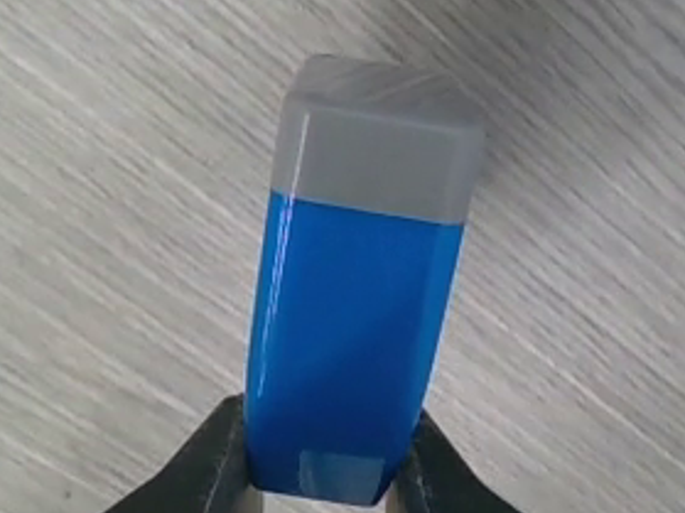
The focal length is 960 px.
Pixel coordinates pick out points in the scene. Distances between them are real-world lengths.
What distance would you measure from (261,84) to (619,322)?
0.270ft

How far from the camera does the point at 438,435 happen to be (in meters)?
0.122

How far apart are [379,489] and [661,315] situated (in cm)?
8.7

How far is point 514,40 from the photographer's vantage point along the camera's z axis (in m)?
0.160

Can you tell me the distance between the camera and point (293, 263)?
0.363 ft

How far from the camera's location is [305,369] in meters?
0.115

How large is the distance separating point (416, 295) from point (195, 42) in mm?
77

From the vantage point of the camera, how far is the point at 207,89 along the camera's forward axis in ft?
0.563

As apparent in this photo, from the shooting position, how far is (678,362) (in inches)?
7.48

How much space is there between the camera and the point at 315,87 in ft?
0.372

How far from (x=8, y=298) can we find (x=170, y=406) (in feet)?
0.137

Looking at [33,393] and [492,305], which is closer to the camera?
[492,305]

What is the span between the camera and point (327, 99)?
10.6 cm

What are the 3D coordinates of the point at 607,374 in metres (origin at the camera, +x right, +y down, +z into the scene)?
(0.054, 0.024, 0.194)

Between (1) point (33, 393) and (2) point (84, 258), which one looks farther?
(1) point (33, 393)

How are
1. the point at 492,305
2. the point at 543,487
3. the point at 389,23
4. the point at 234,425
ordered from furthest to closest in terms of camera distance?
the point at 543,487 > the point at 492,305 > the point at 389,23 > the point at 234,425

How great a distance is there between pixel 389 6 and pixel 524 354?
0.076 m

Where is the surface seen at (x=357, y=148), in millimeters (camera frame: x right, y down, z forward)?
(2, -12, 106)

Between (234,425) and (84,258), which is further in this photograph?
(84,258)

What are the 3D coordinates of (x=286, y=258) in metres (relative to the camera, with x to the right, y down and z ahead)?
(-0.006, 0.000, 0.110)

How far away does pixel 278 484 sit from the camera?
0.400 ft

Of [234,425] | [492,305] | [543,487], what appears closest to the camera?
[234,425]

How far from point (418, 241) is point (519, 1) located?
2.56 inches
